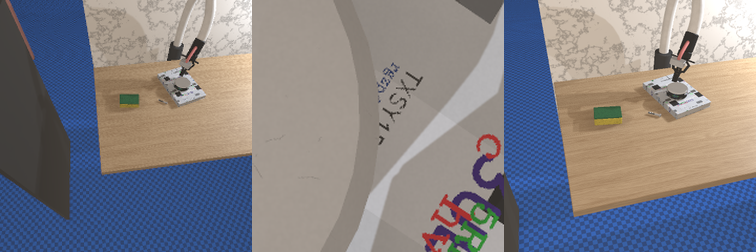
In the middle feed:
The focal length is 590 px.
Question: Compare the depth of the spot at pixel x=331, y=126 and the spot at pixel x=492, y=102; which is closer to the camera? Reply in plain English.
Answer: Going with the spot at pixel x=331, y=126.

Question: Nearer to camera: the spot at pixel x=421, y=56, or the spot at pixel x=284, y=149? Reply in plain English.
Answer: Should be the spot at pixel x=284, y=149.

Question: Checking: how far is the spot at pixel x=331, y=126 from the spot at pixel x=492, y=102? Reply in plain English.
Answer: The distance is about 5.5 cm.

